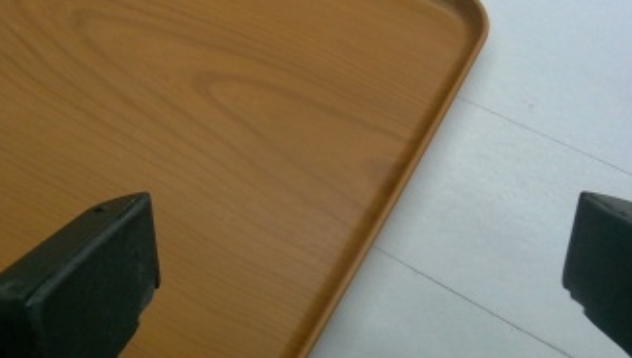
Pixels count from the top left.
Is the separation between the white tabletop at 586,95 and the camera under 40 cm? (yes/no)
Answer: yes
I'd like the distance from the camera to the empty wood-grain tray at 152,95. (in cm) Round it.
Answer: 21
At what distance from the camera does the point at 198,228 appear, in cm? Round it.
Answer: 17
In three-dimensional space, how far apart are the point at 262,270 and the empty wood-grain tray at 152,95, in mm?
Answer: 105
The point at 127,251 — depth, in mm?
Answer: 80
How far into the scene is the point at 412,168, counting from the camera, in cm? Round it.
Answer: 18
